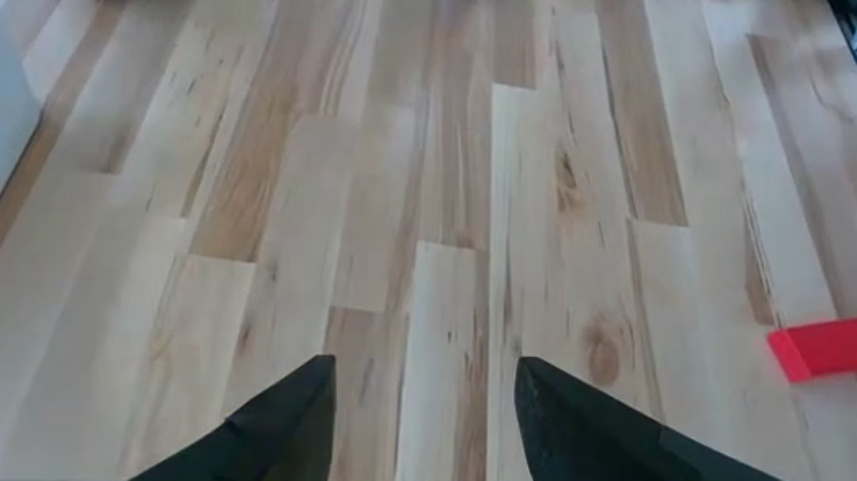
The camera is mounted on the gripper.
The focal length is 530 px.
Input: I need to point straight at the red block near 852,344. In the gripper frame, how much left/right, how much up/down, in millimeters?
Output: The gripper should go 257 mm to the right and 76 mm down.
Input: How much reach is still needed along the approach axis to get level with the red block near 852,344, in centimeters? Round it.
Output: Roughly 18 cm.
